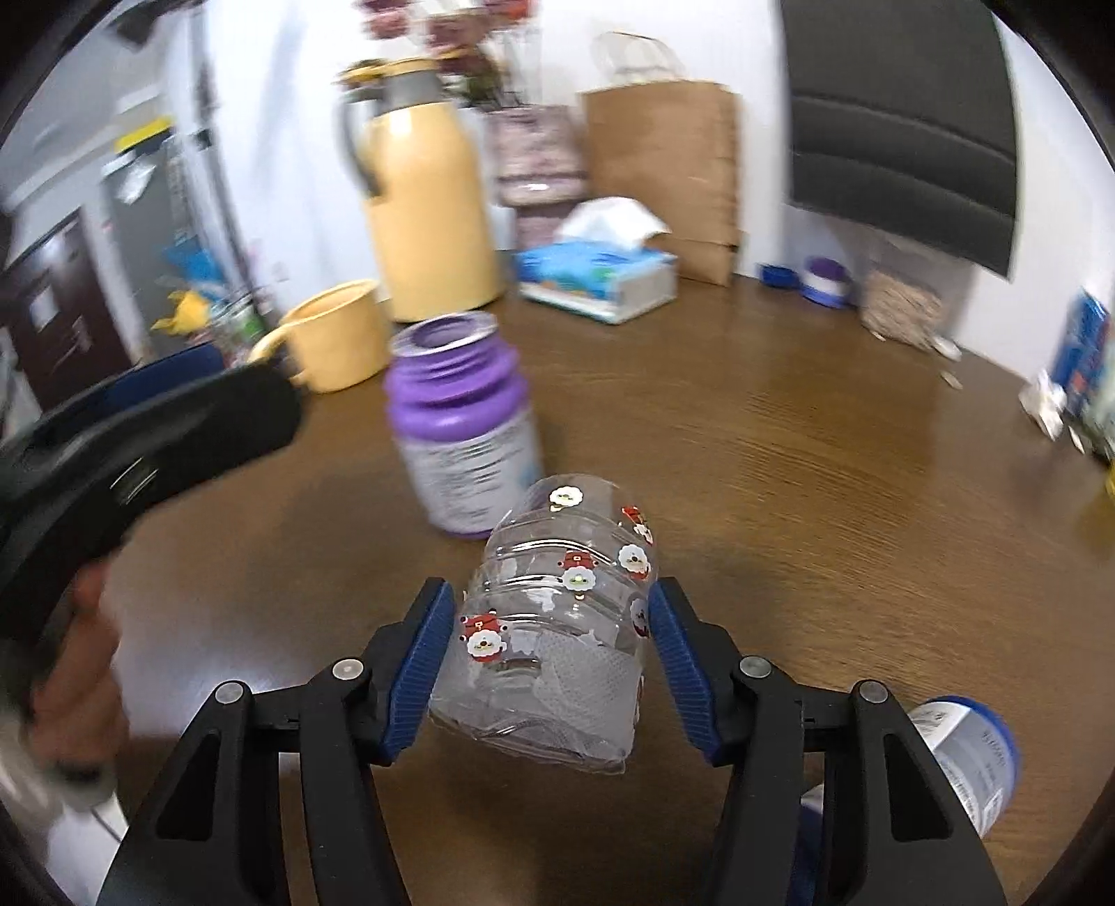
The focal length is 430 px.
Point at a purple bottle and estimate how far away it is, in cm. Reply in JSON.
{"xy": [458, 401], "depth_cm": 16.4}
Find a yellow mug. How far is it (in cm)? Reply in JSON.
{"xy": [339, 334], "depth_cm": 32.4}
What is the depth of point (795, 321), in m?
0.373
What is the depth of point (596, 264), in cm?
36.5
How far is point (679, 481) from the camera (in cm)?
22.8
